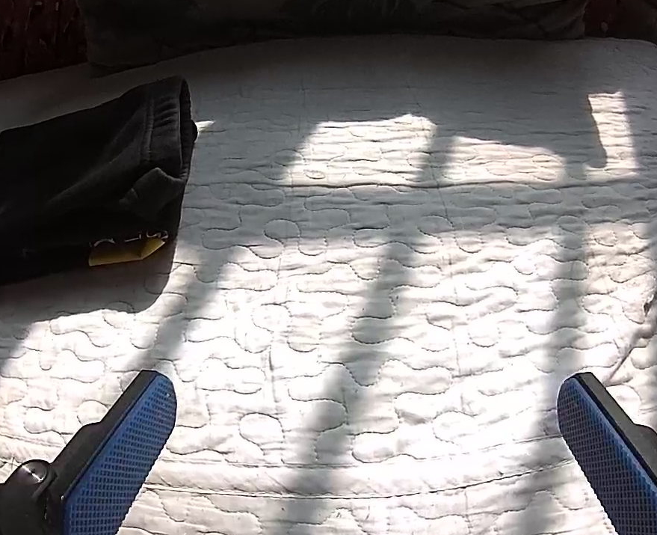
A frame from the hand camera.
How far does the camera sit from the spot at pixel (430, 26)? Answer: approx. 47.6 cm
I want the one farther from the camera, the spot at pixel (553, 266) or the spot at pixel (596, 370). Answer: the spot at pixel (553, 266)
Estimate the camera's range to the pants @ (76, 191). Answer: approx. 25.1 cm
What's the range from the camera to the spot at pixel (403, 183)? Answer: approx. 31.7 cm
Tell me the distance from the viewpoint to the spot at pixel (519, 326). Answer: approx. 24.3 cm
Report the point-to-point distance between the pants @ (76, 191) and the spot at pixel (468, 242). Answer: approx. 25.1 cm
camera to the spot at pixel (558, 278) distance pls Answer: approx. 25.9 cm
